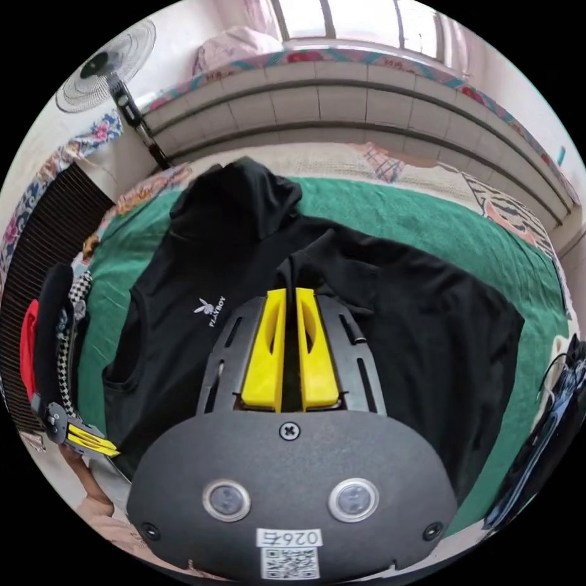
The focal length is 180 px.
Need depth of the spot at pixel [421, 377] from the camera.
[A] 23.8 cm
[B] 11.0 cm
A
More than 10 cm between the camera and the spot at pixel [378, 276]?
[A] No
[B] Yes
B
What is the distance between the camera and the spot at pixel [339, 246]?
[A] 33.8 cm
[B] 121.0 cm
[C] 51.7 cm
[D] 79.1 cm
A
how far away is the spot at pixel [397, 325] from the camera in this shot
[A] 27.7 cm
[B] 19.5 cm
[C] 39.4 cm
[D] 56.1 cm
A
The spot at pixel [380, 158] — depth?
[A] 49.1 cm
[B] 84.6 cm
A
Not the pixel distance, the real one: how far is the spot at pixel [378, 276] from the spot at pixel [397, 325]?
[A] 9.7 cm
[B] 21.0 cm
A
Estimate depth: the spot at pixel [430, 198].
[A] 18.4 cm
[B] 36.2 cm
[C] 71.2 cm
B
